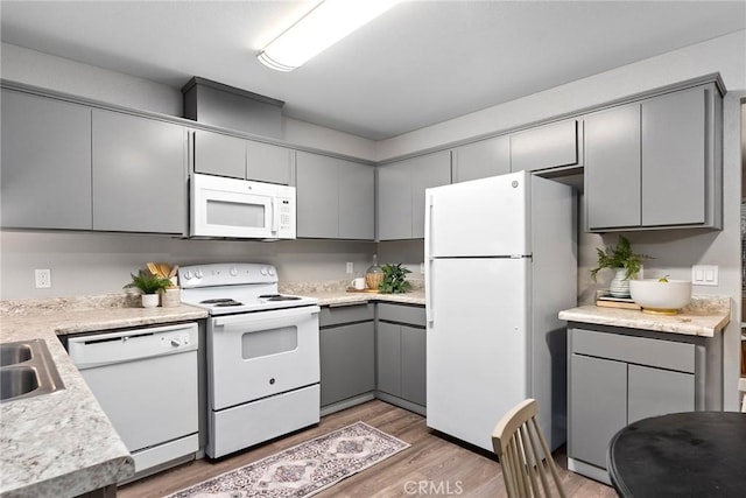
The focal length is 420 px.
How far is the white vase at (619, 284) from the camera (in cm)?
251.2
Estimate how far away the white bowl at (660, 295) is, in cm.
217.6
